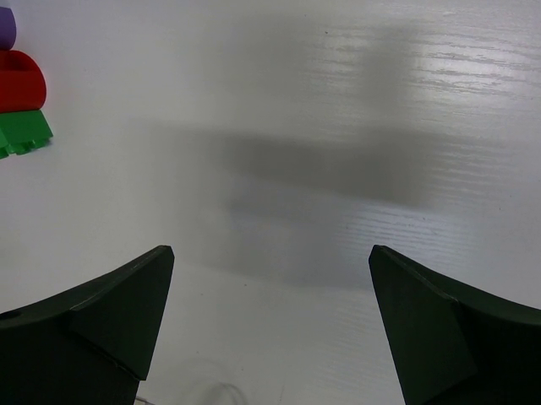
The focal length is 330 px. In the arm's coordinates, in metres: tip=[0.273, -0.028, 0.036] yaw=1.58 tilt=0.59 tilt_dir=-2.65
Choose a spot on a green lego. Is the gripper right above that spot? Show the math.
Green lego: pixel (25, 131)
Spot straight below the gripper: (297, 214)
Offset right in the image ≈ -0.175 m
Offset up in the image ≈ 0.046 m
Image right, in the arm's axes = (cos(yaw), sin(yaw)) = (cos(1.58), sin(1.58)) = (-0.009, 1.000)
Image up, in the arm's axes = (-sin(yaw), cos(yaw)) = (-1.000, -0.009)
Move = offset right * image right + offset up * image up = -0.175 * (-0.009, 1.000) + 0.046 * (-1.000, -0.009) = (-0.044, -0.175) m
Goal = tip + move = (0.273, -0.028) + (-0.044, -0.175) = (0.229, -0.203) m
Distance to move = sqrt((-0.044)^2 + (-0.175)^2) = 0.180 m
Lined up (within 0.02 m)? 0.180 >= 0.02, so no
